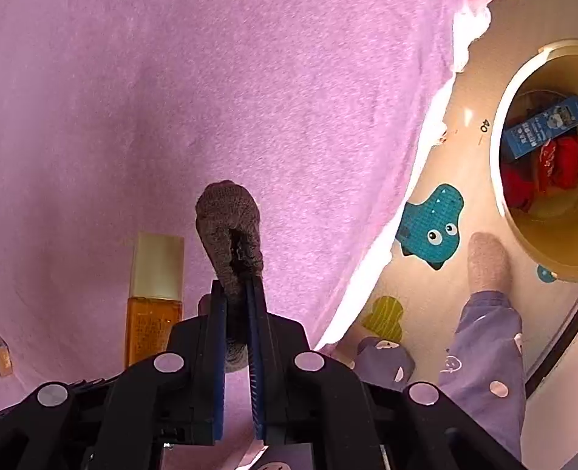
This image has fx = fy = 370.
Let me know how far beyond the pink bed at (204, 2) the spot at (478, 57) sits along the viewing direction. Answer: 13.8 in
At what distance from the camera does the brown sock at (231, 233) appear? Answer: 4.8 in
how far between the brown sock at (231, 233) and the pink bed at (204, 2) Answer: 7.9 in
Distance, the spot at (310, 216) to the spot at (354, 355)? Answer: 24.8 in
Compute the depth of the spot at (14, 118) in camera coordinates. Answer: 15.9 in
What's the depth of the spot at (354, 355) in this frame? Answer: 31.4 in
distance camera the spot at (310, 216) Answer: 9.9 in
